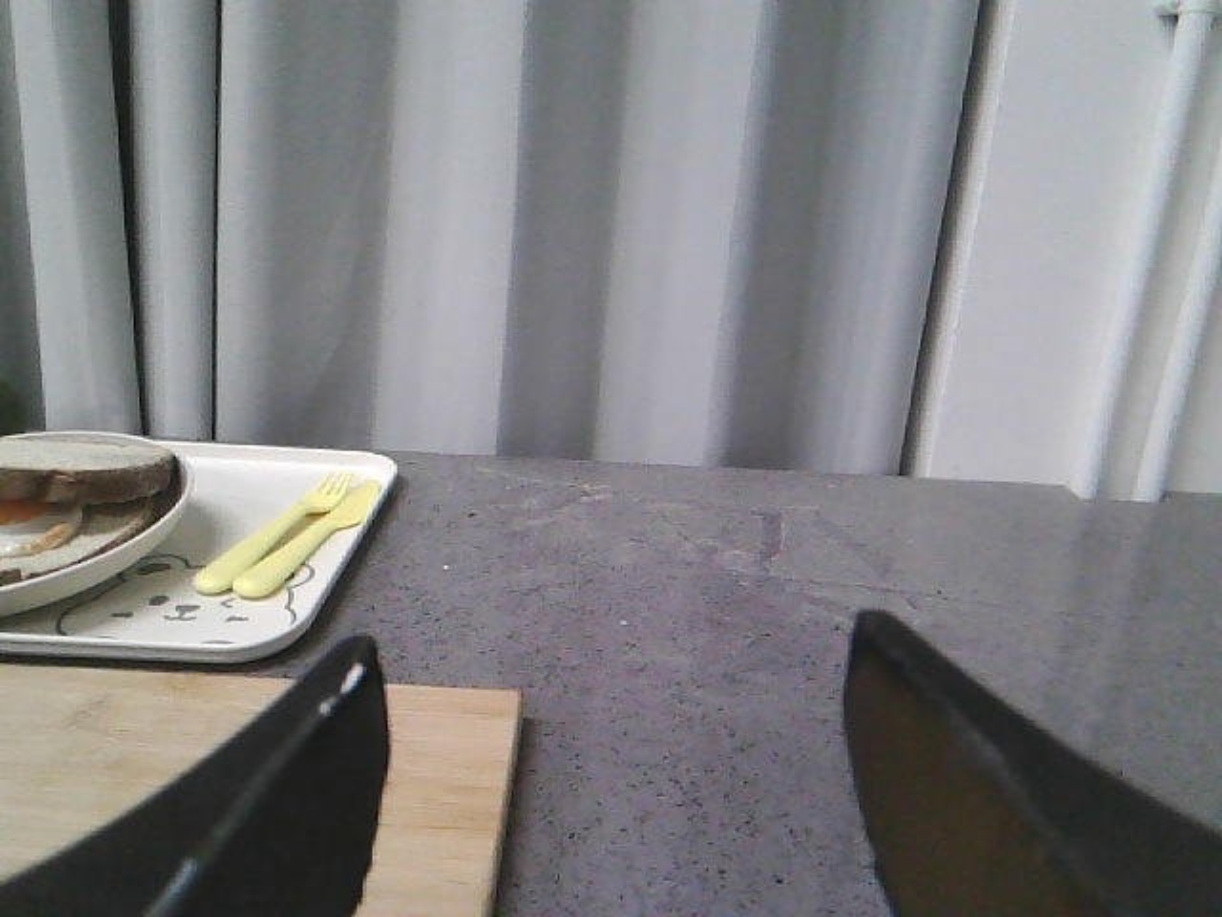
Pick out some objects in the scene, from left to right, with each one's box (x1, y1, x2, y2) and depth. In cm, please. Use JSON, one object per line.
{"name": "wooden cutting board", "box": [0, 665, 521, 917], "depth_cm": 36.4}
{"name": "white tray", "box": [0, 441, 397, 663], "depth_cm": 48.9}
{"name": "white plate", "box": [0, 432, 193, 617], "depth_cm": 45.8}
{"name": "sandwich", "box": [0, 434, 178, 586], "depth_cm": 49.7}
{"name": "gray curtain", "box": [0, 0, 976, 472], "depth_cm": 71.1}
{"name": "yellow plastic fork", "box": [193, 472, 353, 594], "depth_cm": 51.6}
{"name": "yellow plastic knife", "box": [233, 481, 382, 600], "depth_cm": 51.2}

